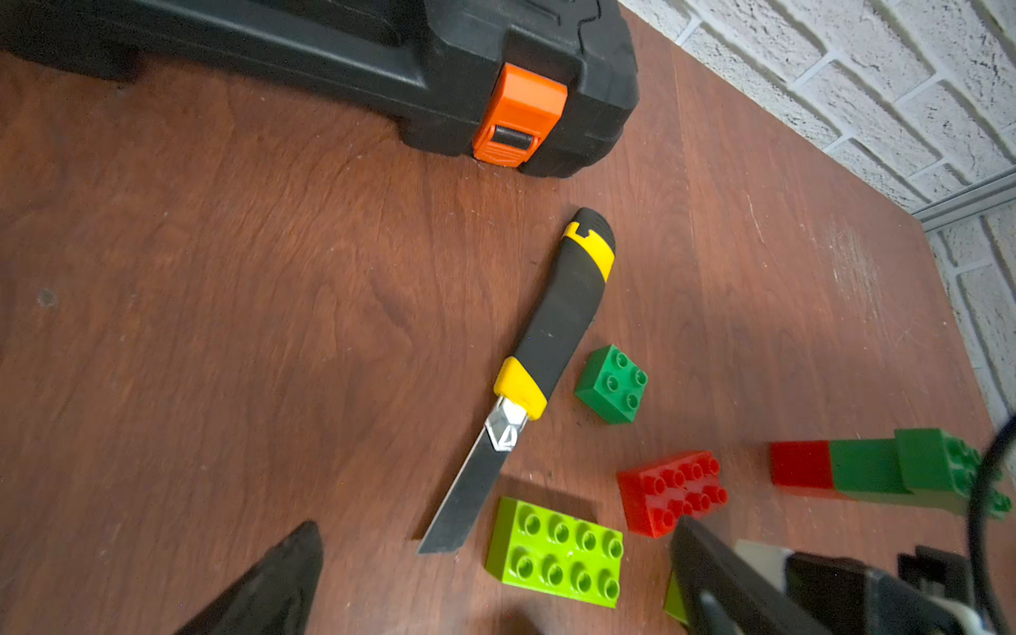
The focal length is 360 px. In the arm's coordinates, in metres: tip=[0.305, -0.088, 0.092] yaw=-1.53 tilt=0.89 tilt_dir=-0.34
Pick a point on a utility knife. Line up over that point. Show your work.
Utility knife: at (554, 325)
Spot straight below the gripper: (426, 500)
Offset right in the picture ≈ 0.063 m
Offset up in the picture ≈ 0.084 m
Picture right, in the arm's axes = (cos(yaw), sin(yaw)) = (cos(-1.53), sin(-1.53)) = (0.041, -0.999)
Picture up, in the arm's axes = (-sin(yaw), cos(yaw)) = (0.999, 0.041)
Move = offset right · picture right + offset up · picture up = 0.063 · (0.041, -0.999) + 0.084 · (0.999, 0.041) = (0.086, -0.059) m
New position = tip + move = (0.305, -0.088) + (0.086, -0.059) = (0.391, -0.147) m
Length of the move = √(0.086² + (-0.059)²) = 0.104 m
Lined up to begin with (within 0.02 m)? 0.104 ≥ 0.02, so no
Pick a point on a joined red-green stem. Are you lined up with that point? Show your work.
Joined red-green stem: at (858, 468)
Spot straight below the gripper: (426, 500)
Offset right in the picture ≈ 0.270 m
Offset up in the picture ≈ 0.012 m
Picture right, in the arm's axes = (cos(yaw), sin(yaw)) = (cos(-1.53), sin(-1.53)) = (0.041, -0.999)
Picture up, in the arm's axes = (-sin(yaw), cos(yaw)) = (0.999, 0.041)
Move = offset right · picture right + offset up · picture up = 0.270 · (0.041, -0.999) + 0.012 · (0.999, 0.041) = (0.023, -0.269) m
New position = tip + move = (0.305, -0.088) + (0.023, -0.269) = (0.328, -0.357) m
Length of the move = √(0.023² + (-0.269)²) = 0.270 m
Lined up (within 0.02 m)? 0.270 ≥ 0.02, so no
